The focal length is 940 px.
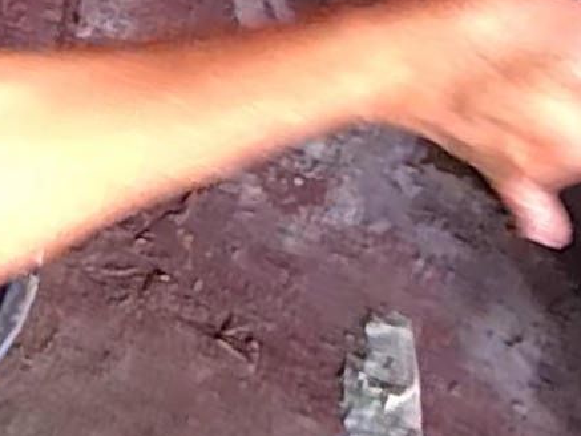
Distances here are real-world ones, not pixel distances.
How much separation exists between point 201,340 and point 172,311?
0.109 feet

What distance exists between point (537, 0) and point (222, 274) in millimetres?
434

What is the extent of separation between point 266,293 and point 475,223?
0.193 metres

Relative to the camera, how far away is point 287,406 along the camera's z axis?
72.4 centimetres

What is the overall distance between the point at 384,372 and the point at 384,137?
0.222m

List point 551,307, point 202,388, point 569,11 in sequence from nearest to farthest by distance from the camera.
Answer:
point 569,11
point 202,388
point 551,307

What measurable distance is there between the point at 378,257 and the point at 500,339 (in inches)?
4.48

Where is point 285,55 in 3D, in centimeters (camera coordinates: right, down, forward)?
(-0.3, -6.1, 36.5)

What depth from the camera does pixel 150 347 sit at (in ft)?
2.357

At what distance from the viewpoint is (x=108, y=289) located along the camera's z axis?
0.737 meters

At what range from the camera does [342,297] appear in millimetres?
789

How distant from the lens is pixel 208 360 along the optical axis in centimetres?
72.5

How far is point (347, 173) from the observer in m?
0.852

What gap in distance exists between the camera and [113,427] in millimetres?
675

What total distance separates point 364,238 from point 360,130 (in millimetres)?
105

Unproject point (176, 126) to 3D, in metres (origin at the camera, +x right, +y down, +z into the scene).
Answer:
(-0.042, -0.034, 0.349)

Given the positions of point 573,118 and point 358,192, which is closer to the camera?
point 573,118

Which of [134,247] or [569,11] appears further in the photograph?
[134,247]

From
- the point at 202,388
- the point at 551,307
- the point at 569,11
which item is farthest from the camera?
the point at 551,307

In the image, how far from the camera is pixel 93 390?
2.250 feet

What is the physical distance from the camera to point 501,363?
78.8cm

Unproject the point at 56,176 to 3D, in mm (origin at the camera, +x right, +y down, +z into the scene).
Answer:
(-83, -15, 329)

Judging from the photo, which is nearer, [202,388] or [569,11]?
[569,11]
